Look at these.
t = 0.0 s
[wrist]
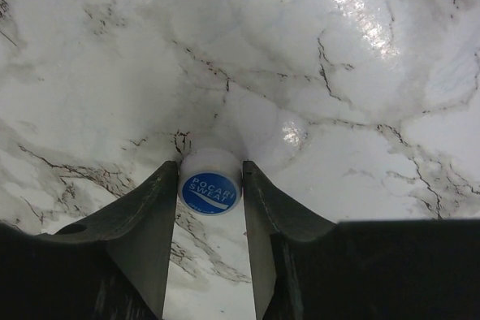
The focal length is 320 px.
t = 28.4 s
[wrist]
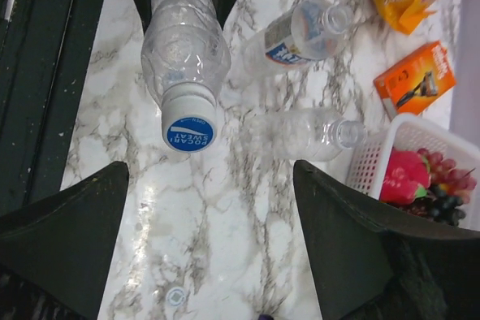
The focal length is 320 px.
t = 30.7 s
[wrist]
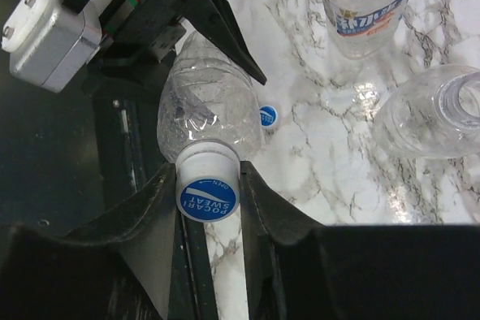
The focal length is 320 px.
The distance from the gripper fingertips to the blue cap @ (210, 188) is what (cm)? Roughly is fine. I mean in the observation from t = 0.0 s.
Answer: 1 cm.
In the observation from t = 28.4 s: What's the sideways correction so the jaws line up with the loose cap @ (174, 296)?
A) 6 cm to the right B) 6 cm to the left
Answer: B
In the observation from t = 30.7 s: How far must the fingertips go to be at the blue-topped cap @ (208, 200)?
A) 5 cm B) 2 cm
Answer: B
